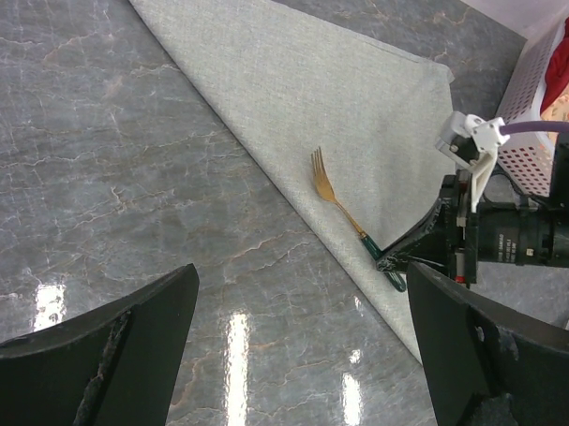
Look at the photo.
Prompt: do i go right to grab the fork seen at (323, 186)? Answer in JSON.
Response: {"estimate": true}

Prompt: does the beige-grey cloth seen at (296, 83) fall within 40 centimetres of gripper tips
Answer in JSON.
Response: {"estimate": true}

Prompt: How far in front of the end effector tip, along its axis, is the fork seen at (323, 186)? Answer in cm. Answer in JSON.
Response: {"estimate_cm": 20.9}

